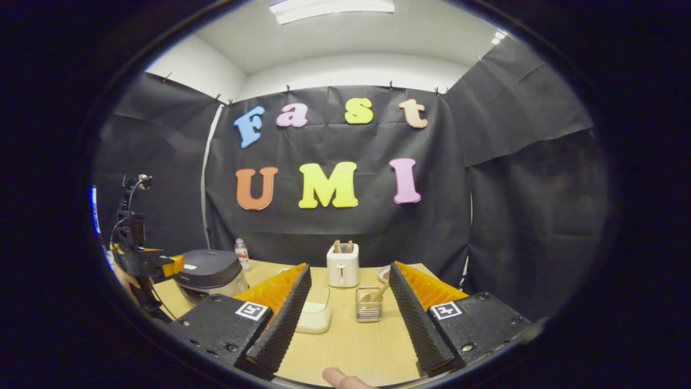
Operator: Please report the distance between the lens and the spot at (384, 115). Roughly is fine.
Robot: Maybe 106 centimeters.
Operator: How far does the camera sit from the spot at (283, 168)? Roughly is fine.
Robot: Roughly 104 centimeters from the viewpoint.
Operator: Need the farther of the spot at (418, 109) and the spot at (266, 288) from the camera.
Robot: The spot at (418, 109) sits farther back.
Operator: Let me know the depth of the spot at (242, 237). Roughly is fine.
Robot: About 97 centimeters.
